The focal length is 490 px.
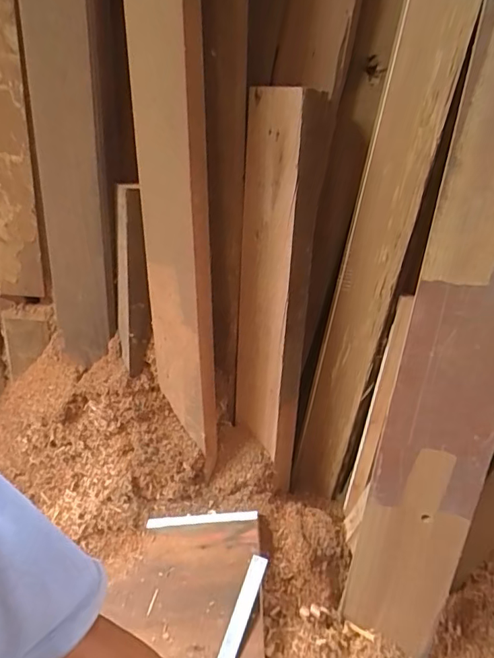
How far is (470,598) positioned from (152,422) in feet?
2.298

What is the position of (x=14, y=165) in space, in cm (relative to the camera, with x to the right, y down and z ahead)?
(-39.5, -27.9, 82.7)

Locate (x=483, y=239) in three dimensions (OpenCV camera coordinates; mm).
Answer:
(328, -125, 674)

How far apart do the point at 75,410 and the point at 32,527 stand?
0.687 meters

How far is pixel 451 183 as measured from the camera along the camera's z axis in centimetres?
67.8

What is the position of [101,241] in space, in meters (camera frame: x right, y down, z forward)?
(-0.253, -0.153, 0.849)

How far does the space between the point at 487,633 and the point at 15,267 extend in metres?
1.127

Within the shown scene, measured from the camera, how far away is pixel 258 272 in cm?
84.8

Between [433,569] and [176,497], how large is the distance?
482mm

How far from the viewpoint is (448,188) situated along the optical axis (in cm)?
67.6

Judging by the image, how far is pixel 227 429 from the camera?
3.264 ft

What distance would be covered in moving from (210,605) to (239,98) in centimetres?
82.3

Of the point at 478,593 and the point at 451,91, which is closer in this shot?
the point at 451,91

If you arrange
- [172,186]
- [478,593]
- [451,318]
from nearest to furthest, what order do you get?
[451,318], [172,186], [478,593]

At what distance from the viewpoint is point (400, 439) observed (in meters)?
0.773

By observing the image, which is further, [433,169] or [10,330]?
[10,330]

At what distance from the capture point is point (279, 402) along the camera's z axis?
0.928 m

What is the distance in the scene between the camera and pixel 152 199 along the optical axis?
0.858 meters

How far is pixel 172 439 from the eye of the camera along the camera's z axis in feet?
3.119

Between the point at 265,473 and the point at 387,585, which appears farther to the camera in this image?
the point at 265,473

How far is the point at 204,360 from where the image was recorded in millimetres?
858

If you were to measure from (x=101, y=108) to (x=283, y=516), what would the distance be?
2.622 ft

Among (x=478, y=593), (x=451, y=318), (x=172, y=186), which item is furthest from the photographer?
(x=478, y=593)
